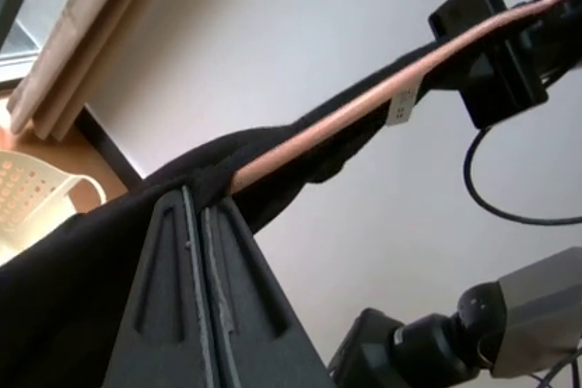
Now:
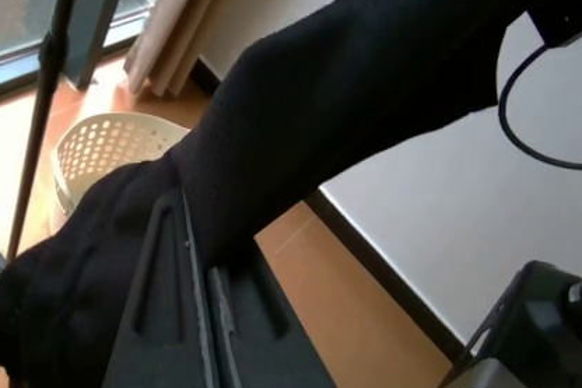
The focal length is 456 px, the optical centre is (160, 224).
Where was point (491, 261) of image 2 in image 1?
[339, 313]
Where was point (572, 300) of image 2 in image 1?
[397, 342]
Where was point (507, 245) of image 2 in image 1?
[351, 299]
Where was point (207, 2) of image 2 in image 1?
[95, 53]
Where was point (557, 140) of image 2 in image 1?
[386, 209]
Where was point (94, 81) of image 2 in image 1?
out of view
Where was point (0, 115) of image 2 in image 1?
out of view
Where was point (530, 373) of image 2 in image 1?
out of view
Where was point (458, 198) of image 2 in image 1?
[312, 255]
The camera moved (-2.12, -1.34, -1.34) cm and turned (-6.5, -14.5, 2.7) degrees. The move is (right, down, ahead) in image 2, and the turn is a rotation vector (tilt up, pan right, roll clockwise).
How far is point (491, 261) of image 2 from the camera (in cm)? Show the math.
In image 1: (339, 313)
Lens distortion: small
Without the rotation = (339, 313) rotated by (6.5, 14.5, -2.7) degrees = (490, 257)
Disparity in y = 257 - 261 = -4 px, too small to triangulate
Estimated depth: about 137.9 cm
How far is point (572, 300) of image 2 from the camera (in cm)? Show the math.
In image 1: (397, 342)
Lens distortion: too large to triangulate
Estimated depth: about 51.3 cm
